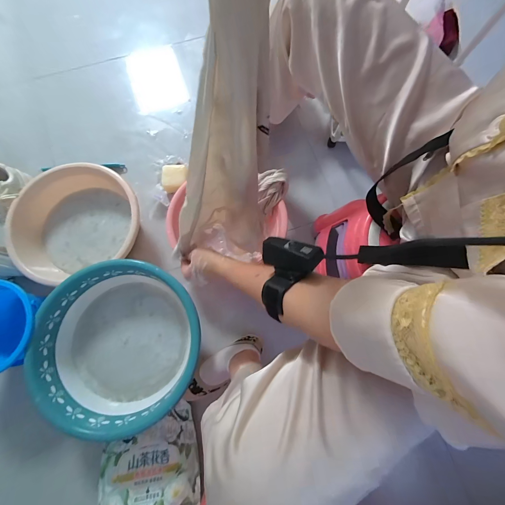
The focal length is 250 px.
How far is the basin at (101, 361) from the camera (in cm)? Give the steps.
Opposite edges: (113, 259), (113, 440)
Physical size ≈ 43.2 cm
Size in pixels = 440 − 259 = 181 px
Distance = focal length × physical size / size in pixels = 250 × 43.2 / 181 = 59.7 cm
